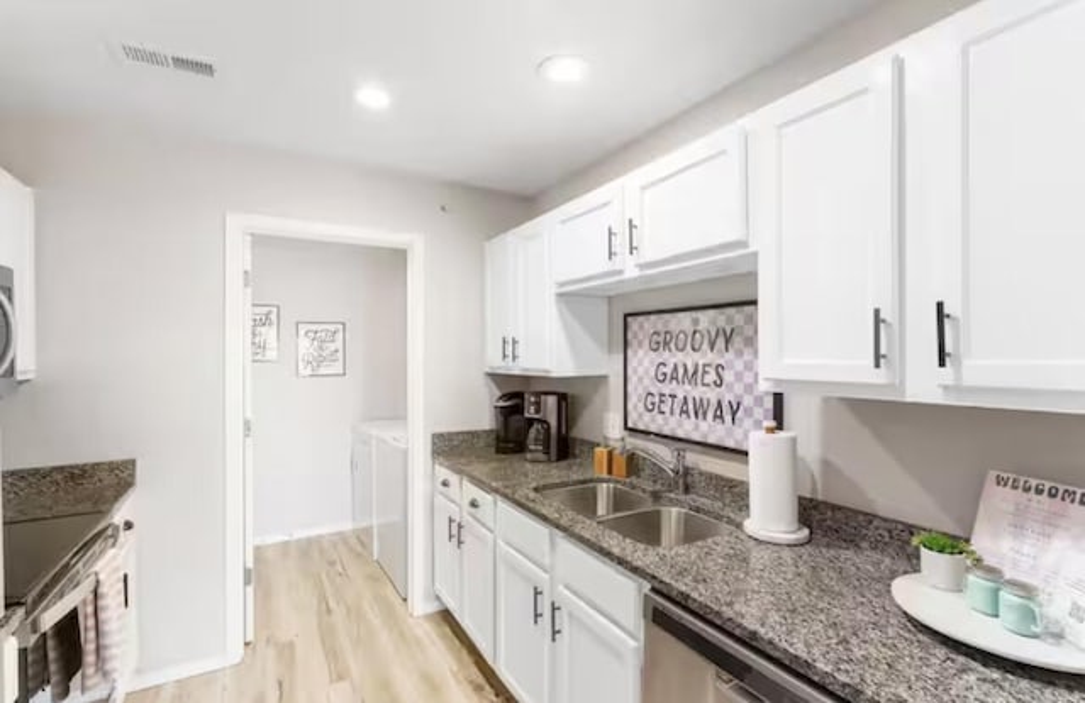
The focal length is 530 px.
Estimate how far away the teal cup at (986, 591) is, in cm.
112.1
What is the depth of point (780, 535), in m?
1.603
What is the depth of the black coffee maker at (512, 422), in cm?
303.3
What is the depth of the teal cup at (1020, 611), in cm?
103.2
